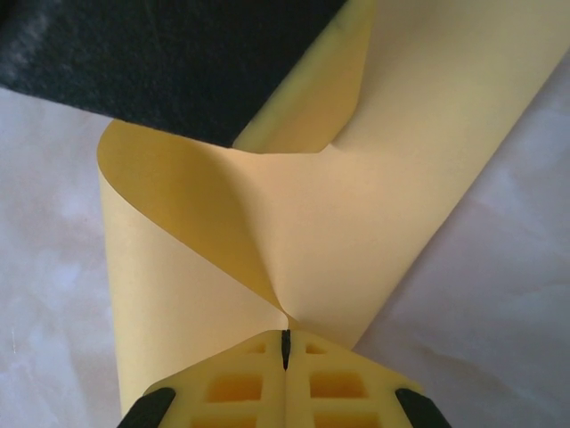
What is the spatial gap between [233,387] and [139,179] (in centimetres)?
6.4

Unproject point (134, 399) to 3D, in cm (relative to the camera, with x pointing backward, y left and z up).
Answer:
(-10.8, 4.7, -5.6)

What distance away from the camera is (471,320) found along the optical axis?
0.086m

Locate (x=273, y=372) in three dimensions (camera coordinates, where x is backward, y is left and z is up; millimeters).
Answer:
(-69, 2, -31)

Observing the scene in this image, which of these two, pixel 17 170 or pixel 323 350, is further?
pixel 17 170

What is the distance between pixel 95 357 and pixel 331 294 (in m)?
0.086

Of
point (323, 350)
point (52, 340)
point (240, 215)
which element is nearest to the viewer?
point (323, 350)

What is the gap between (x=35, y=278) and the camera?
5.16 inches

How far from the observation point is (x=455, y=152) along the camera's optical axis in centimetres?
8.9

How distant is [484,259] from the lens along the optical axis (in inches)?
3.42

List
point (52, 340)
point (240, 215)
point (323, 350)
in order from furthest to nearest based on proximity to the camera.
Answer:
point (52, 340), point (240, 215), point (323, 350)

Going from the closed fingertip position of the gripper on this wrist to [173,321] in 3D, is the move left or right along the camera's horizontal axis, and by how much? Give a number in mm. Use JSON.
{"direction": "left", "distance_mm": 33}

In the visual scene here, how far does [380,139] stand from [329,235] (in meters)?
0.029

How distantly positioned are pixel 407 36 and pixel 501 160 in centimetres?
4.3

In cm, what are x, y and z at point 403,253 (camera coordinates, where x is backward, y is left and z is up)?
(-9.1, -3.1, -0.9)

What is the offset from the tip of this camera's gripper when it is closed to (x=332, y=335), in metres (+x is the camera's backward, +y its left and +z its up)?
(0.000, -0.012, 0.004)

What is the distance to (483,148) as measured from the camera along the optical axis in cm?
8.9

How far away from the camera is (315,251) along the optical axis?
96 mm

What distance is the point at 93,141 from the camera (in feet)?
0.425

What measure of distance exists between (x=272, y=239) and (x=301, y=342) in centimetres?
3.0

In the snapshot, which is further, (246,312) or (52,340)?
(52,340)

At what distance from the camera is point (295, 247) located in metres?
0.098

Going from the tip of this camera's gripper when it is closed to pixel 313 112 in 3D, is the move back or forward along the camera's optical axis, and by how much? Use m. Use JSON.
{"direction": "back", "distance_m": 0.024}

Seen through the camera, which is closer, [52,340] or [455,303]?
[455,303]

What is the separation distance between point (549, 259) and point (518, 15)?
0.063 metres

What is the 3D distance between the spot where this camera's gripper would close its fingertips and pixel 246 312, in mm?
15

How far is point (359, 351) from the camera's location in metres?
0.094
